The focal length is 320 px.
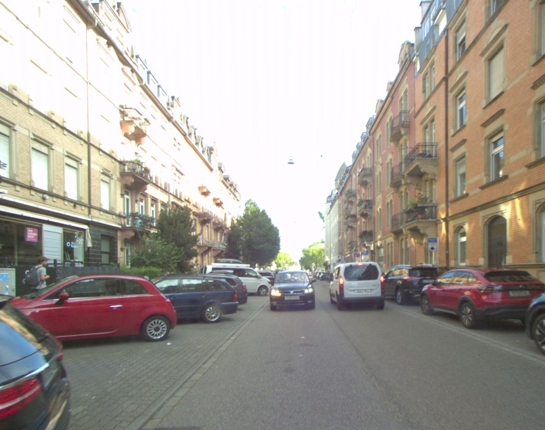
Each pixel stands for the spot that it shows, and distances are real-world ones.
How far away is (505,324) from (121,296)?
8265 millimetres

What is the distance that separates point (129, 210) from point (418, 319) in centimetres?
2145

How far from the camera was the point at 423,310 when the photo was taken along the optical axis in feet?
31.6

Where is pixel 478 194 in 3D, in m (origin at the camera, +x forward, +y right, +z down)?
(14.01, 9.12, -0.89)

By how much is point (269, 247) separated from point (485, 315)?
4518cm

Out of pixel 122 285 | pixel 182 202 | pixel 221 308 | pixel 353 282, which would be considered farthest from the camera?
pixel 182 202

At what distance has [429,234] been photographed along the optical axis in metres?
17.6

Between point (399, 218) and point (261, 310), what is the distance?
15433mm

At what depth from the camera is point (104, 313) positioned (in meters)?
6.46

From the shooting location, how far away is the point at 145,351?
6.59 m

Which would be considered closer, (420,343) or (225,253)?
(420,343)

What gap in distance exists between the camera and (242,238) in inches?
2063

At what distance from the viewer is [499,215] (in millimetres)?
12390

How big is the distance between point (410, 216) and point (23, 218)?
19.8m

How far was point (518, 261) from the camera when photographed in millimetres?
10971

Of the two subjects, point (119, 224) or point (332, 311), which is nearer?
point (332, 311)

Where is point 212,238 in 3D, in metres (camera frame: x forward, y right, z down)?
(45.91, -8.32, 3.53)

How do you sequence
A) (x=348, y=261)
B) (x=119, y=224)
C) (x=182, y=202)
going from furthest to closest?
1. (x=348, y=261)
2. (x=182, y=202)
3. (x=119, y=224)

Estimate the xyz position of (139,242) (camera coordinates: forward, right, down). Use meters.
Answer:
(24.64, -9.75, 2.21)

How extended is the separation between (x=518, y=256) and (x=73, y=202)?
819 inches

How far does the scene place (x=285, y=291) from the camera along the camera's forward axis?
12251 millimetres

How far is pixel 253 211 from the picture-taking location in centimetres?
5392
